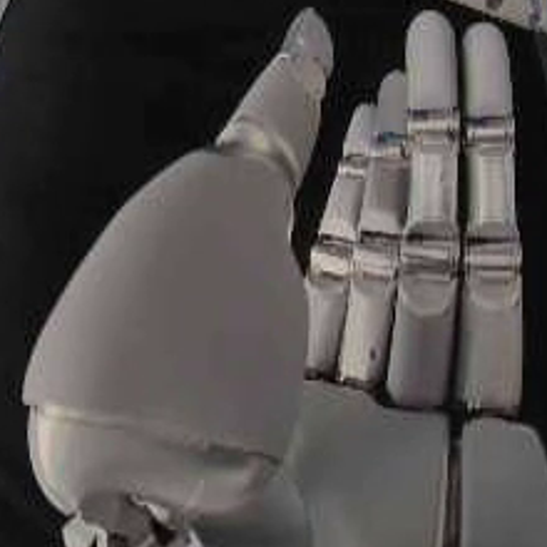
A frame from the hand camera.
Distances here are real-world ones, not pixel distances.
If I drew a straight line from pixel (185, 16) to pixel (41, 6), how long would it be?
72.3 cm

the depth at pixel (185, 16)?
74.6 cm

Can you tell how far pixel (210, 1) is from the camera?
73.5 cm

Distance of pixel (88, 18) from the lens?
83.2 cm

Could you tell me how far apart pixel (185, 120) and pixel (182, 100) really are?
4.6 cm

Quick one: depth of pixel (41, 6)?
91.5 cm

